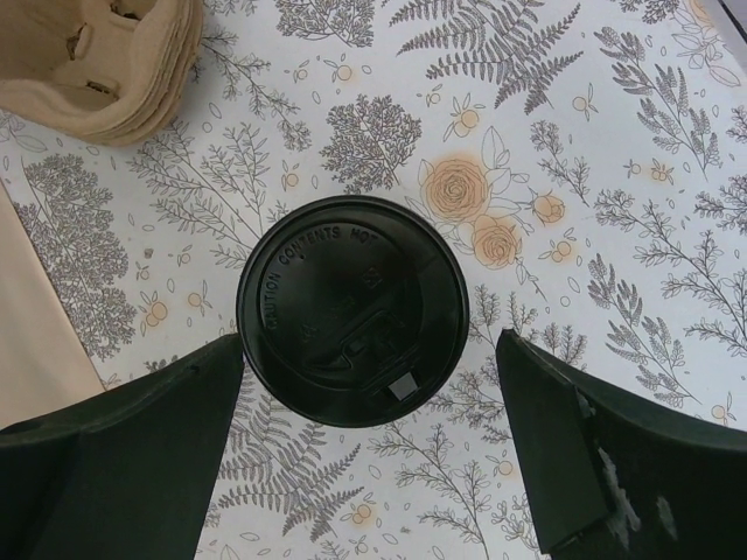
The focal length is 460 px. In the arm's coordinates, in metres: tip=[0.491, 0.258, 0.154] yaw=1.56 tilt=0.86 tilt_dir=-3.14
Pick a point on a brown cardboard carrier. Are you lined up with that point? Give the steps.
Brown cardboard carrier: pixel (95, 70)
Going straight down, the gripper lands at: (371, 336)
Offset right in the picture ≈ -0.161 m
Offset up in the picture ≈ 0.139 m
Picture right, in the arm's axes = (cos(yaw), sin(yaw)) = (cos(1.56), sin(1.56)) = (0.011, 1.000)
Picture up, in the arm's axes = (-sin(yaw), cos(yaw)) = (-1.000, 0.011)
Move = offset right * picture right + offset up * picture up = -0.161 * (0.011, 1.000) + 0.139 * (-1.000, 0.011) = (-0.141, -0.159) m
Goal = tip + move = (0.491, 0.258) + (-0.141, -0.159) = (0.350, 0.099) m
Length of the move = sqrt((-0.141)^2 + (-0.159)^2) = 0.213 m
Lined up (within 0.02 m)? 0.213 >= 0.02, so no
